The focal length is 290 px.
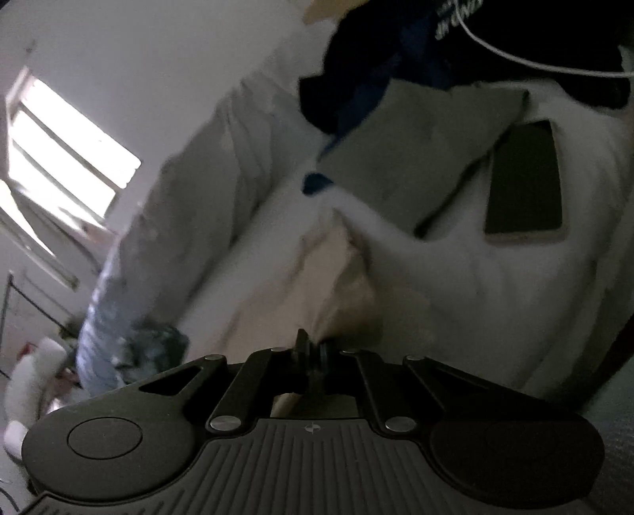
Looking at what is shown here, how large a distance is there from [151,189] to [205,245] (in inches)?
10.38

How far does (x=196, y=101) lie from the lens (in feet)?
3.896

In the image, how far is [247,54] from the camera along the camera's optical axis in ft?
3.761

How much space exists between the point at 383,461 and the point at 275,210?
2.215ft

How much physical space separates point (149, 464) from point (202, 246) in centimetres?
79.7

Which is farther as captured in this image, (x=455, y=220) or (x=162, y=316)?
(x=162, y=316)

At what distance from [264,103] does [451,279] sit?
0.782m

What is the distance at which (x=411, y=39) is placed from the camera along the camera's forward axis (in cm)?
45.9

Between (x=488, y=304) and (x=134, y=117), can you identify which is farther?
(x=134, y=117)

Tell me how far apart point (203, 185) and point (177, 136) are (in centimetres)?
68.2

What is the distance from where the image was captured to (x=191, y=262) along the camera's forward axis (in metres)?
0.782

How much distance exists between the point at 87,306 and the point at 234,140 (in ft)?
4.591

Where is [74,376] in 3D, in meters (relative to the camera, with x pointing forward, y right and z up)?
(1.092, -1.220, -0.575)

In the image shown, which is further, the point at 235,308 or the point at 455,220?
the point at 235,308

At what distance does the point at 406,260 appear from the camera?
267 millimetres

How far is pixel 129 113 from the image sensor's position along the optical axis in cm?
112.1

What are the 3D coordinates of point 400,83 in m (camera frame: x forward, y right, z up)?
(0.429, 0.154, 0.313)

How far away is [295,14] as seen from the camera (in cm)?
109.9

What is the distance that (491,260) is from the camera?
0.196 metres

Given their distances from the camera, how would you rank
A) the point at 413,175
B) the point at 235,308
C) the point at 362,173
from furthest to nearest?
the point at 235,308
the point at 362,173
the point at 413,175

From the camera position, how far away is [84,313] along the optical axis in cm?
140.0

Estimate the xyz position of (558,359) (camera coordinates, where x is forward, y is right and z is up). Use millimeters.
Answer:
(128, 151, -58)

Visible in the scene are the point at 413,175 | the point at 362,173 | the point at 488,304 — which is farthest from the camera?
the point at 362,173
